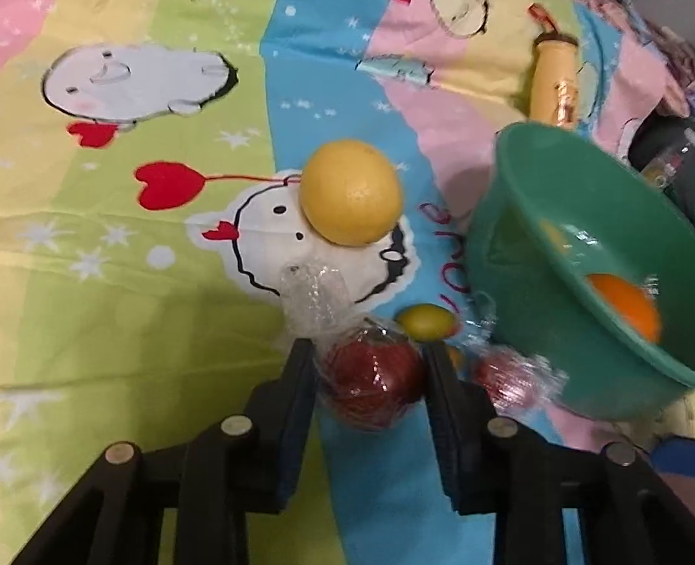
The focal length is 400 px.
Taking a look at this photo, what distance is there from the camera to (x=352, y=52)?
0.402m

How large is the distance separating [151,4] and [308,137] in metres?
0.251

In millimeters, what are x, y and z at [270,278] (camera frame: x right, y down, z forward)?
(-36, -1, 182)

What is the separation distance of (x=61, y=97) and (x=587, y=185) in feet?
1.335

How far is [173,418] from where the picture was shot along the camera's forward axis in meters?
0.128

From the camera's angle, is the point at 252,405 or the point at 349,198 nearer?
the point at 252,405

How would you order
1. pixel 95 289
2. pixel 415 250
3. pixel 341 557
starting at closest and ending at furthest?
pixel 341 557, pixel 95 289, pixel 415 250

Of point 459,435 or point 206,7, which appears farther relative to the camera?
point 206,7

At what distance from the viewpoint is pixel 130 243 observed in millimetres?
166

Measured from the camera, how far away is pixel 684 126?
0.532 meters

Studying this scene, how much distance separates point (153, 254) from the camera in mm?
167

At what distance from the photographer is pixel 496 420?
79mm

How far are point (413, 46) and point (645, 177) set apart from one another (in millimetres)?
576

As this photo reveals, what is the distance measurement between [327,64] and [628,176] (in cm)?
31.3

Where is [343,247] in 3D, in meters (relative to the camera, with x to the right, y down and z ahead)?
(-0.002, -0.019, 0.210)

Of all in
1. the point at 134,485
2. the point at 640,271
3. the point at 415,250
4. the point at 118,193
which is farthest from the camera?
the point at 640,271

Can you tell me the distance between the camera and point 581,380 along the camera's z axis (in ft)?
0.517

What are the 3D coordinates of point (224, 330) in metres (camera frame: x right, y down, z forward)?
(-0.051, 0.020, 0.158)

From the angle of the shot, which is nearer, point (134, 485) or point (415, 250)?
point (134, 485)

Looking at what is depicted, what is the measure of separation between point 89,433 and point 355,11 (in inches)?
17.71

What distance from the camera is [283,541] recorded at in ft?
0.372

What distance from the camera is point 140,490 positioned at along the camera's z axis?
6.4 cm

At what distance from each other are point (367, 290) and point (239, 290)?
0.063 metres
